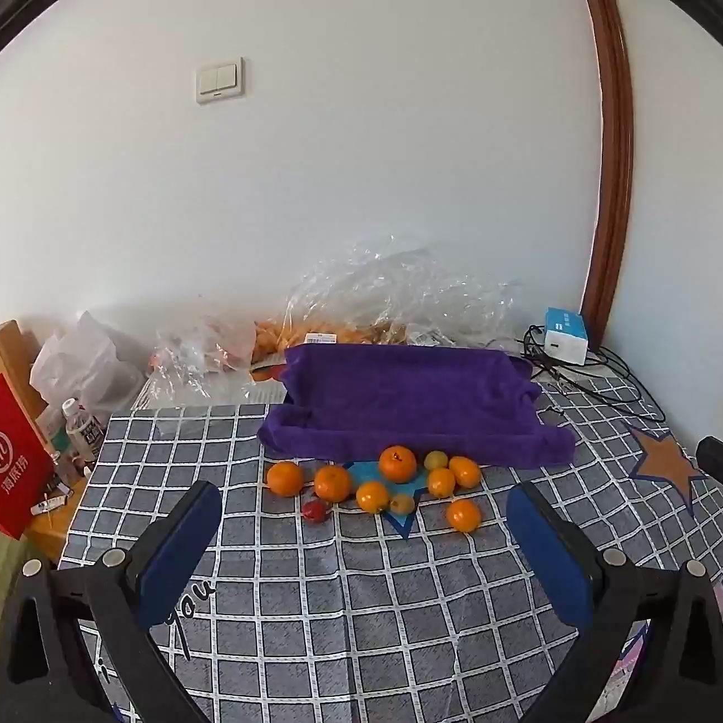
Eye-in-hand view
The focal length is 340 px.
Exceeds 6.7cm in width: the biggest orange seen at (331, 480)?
No.
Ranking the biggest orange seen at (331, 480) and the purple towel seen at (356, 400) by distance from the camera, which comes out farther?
The purple towel.
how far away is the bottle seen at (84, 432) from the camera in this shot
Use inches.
16.8in.
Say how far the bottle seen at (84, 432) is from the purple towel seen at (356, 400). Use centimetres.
46.4cm.
